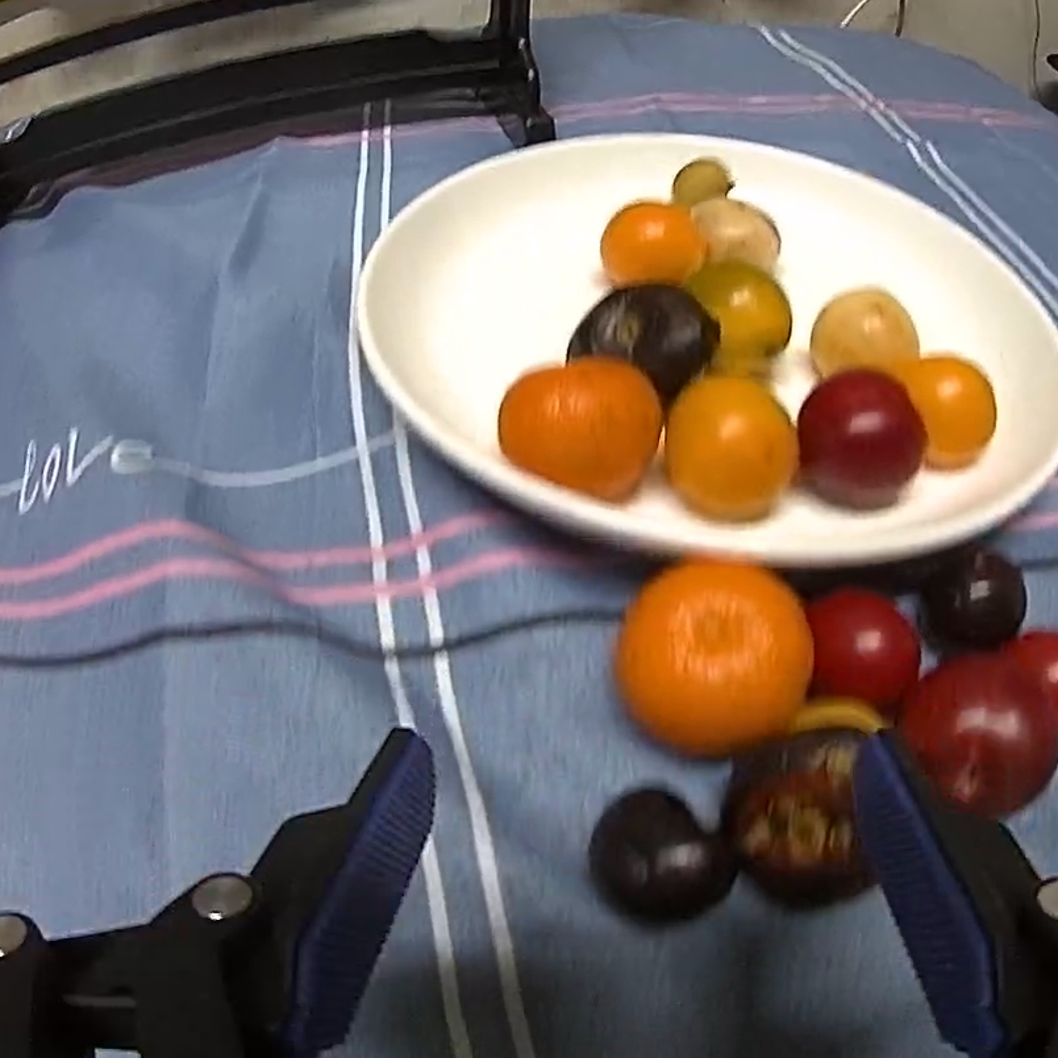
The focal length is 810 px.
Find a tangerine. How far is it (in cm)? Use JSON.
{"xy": [717, 654], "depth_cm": 17.3}
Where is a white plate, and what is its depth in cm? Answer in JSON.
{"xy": [477, 287], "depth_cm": 29.2}
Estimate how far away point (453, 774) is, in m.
0.180
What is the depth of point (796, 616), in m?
0.182
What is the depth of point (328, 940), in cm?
7.3
